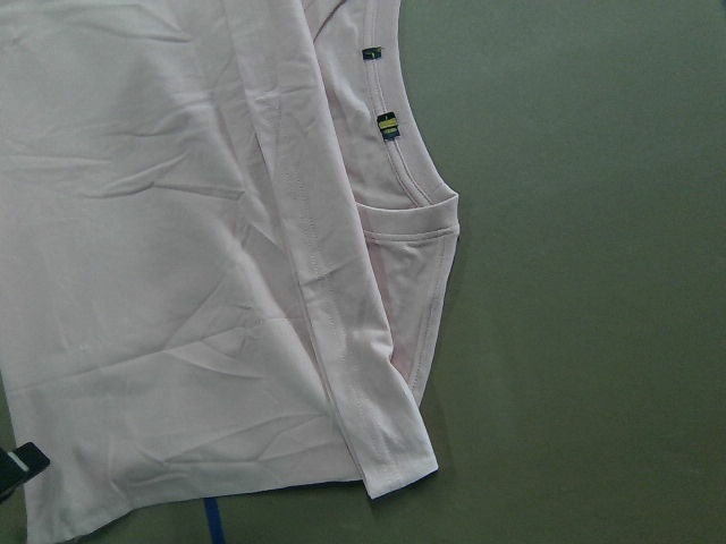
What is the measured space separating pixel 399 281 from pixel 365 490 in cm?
13.7

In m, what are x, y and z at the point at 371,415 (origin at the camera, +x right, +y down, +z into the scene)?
(0.005, 0.094, 0.339)

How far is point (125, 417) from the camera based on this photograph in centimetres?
37.0

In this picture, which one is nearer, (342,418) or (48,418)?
(342,418)

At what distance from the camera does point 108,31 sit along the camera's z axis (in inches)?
15.04

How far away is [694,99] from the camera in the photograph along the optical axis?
1.020ft

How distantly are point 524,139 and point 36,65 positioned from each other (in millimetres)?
359

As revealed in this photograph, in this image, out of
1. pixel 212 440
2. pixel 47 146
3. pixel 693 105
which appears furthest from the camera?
pixel 47 146

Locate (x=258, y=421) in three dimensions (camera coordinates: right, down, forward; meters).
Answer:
(-0.072, 0.102, 0.354)

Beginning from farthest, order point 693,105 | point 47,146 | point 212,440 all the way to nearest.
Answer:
point 47,146, point 212,440, point 693,105

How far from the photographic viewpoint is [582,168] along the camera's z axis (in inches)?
12.67

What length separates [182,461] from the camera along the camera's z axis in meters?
0.362

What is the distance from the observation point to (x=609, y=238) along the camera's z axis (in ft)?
1.042

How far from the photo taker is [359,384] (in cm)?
34.2

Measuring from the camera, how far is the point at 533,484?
321 millimetres

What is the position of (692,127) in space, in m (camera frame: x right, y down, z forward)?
(0.195, -0.085, 0.311)

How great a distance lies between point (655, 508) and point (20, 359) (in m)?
0.439

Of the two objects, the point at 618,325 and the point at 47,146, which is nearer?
the point at 618,325

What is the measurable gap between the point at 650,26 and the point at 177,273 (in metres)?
0.343

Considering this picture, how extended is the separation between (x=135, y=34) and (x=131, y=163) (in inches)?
3.71

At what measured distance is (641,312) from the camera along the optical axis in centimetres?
31.3

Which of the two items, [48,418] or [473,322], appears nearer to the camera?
[473,322]

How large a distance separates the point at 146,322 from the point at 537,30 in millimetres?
325
